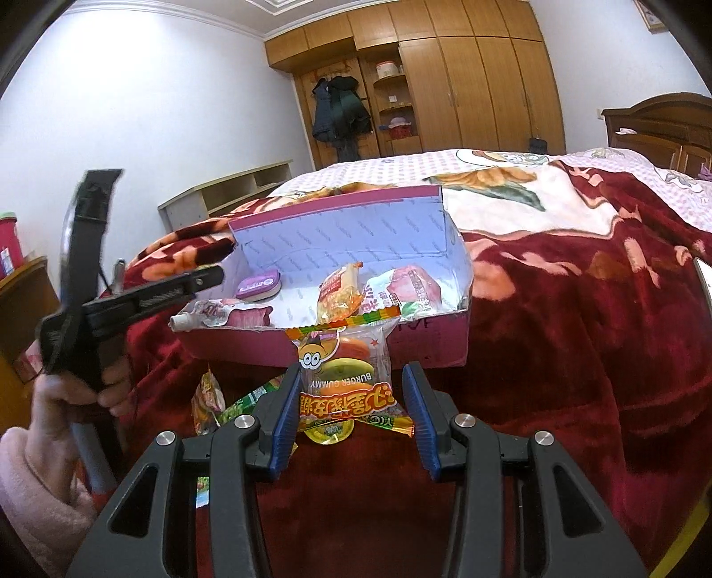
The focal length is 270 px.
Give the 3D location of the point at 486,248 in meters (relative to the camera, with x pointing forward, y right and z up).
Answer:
(0.286, 0.148, 0.058)

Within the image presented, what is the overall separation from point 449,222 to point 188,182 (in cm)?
189.2

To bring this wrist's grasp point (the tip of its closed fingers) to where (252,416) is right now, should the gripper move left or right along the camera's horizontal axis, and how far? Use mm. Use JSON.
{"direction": "left", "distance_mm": 35}

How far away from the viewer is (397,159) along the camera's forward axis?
0.964m

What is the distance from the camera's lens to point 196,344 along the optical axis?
0.768 ft

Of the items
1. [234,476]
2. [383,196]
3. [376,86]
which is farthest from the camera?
[376,86]

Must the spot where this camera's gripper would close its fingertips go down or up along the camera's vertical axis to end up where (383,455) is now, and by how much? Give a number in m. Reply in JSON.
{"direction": "down", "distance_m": 0.062}

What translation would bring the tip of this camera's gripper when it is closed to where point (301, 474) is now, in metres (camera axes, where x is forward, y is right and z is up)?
(0.020, -0.037, -0.077)

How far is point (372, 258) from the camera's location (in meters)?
0.329

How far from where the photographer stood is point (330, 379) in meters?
0.107

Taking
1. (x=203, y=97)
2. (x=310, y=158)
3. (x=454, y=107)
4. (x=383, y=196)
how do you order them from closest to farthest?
(x=383, y=196) → (x=203, y=97) → (x=454, y=107) → (x=310, y=158)

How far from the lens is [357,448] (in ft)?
0.531

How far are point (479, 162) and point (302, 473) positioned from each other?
2.905ft

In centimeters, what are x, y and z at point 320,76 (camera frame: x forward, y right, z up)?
(259.0, -46.3, 281.9)

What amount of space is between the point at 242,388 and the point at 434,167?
0.845m

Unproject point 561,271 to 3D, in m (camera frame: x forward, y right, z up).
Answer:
(0.205, 0.193, 0.026)

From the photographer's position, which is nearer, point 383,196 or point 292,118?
point 383,196

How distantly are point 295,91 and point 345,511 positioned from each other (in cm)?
392.9

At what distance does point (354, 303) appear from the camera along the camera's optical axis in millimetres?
211

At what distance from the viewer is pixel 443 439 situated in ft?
0.228

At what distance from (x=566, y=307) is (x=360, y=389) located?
18.7 centimetres

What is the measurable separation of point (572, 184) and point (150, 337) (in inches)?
33.32

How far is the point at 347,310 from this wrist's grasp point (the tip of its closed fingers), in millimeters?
86

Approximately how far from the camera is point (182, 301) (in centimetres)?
15.3

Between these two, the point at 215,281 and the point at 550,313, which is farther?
the point at 215,281

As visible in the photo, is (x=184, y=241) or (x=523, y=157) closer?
(x=184, y=241)

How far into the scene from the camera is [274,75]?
7.519 ft
